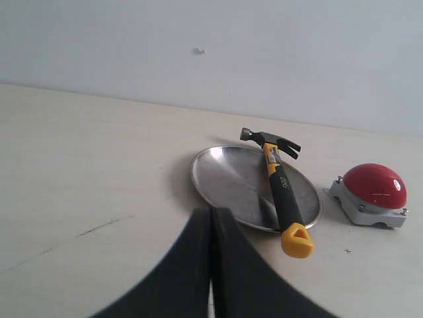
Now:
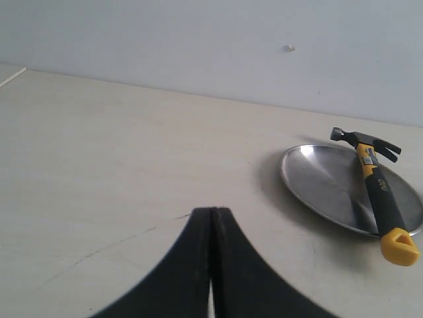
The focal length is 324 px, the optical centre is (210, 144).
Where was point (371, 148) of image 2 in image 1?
[275, 146]
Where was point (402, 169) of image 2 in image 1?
[301, 165]
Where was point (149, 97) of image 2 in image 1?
[48, 99]
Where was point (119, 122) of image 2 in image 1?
[11, 130]
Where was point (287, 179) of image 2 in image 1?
[198, 183]
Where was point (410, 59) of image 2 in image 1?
[307, 64]
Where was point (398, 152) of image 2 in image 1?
[298, 150]
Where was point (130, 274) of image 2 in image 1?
[19, 306]
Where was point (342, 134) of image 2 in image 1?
[250, 134]
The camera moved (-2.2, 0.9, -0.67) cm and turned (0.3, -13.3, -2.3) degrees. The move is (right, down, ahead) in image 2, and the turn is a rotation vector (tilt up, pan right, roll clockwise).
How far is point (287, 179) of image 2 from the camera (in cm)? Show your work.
Same point in image 1: (198, 183)
Lens distortion: small
With the camera's turn undone = (198, 183) rotated by (-0.3, 13.3, 2.3) degrees = (272, 186)
Disparity in x = 272 - 287 = -15 px
Pixels from centre = 272 - 210 = 62 px
Depth = (focal length * move right - pixels from centre * move ahead) / disparity = (324 * (-2.2) - 62 * (-0.67)) / (-15) = (-712.8 - (-41.54)) / (-15) = -671.26 / (-15) = 44.8 cm
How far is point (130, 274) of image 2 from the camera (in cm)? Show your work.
Same point in image 1: (19, 306)
Lens distortion: small
With the camera's turn undone = (19, 306) rotated by (-0.3, 13.3, 2.3) degrees = (104, 286)
Disparity in x = 104 - 130 = -26 px
Pixels from centre = 104 - 210 = -106 px
Depth = (focal length * move right - pixels from centre * move ahead) / disparity = (324 * (-2.2) - (-106) * (-0.67)) / (-26) = (-712.8 - 71.02) / (-26) = -783.82 / (-26) = 30.1 cm
